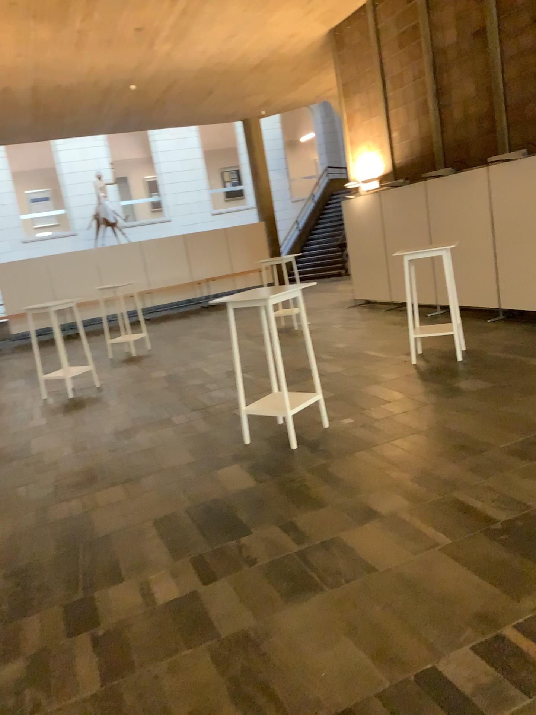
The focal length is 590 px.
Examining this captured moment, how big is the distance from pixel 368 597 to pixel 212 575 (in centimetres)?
80

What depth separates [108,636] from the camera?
259 cm

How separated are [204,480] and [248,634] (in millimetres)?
1716

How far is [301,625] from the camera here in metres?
2.44

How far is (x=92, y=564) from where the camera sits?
10.6 feet

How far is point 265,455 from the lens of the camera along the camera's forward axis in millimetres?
4391

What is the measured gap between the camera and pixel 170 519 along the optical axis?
360 cm

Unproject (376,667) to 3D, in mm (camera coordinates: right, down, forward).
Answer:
(399, 1149, 2150)

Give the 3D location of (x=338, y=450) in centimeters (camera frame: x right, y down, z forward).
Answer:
(51, 71, 424)

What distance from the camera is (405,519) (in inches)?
124

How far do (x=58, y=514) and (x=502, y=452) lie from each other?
2.91m

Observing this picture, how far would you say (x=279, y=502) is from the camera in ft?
11.8

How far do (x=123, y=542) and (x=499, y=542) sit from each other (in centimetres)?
203

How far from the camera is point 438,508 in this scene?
319 cm

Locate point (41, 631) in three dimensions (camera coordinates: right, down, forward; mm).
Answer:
(-1032, 1291, 2727)

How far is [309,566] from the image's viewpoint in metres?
2.86

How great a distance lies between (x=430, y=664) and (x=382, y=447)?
6.88 feet
